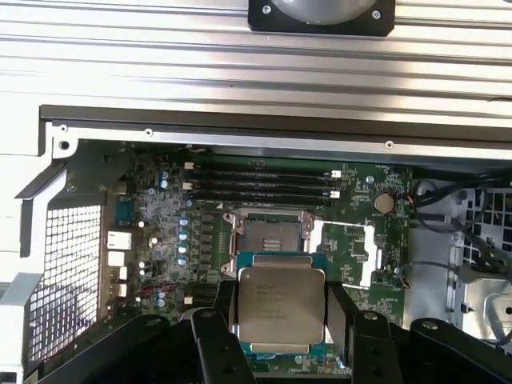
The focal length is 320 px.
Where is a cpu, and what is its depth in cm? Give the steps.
Pixel: (280, 313)
Edges: (280, 355), (281, 252)
Size in pixels = √((281 − 280)² + (355 − 252)²) = 103 px
True size ≈ 5.1 cm
Depth = focal length × true size ÷ size in pixels = 320 × 5.1 ÷ 103 = 15.8 cm
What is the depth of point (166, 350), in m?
0.098
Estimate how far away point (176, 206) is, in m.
0.333
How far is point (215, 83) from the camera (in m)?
0.354
